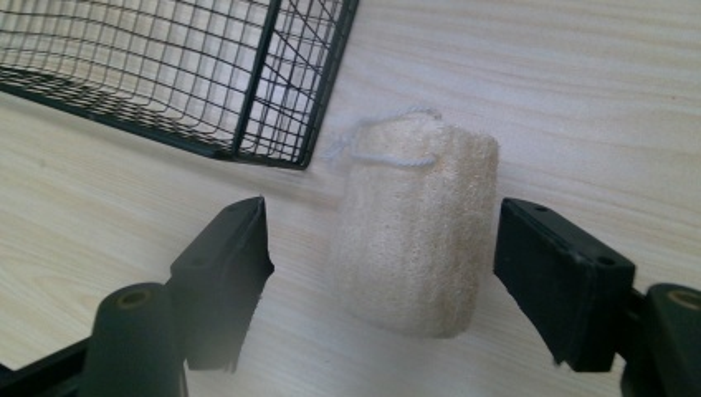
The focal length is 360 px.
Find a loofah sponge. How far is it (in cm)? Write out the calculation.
Pixel: (410, 258)
Opposite edges: (394, 330), (439, 121)
Size in pixels = √((439 − 394)² + (330 − 121)²) = 214 px
Real size ≈ 7.6 cm
Depth = focal length × real size / size in pixels = 360 × 7.6 / 214 = 12.8 cm
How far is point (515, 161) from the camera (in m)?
0.176
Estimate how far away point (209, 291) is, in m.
0.066
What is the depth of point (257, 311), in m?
0.209
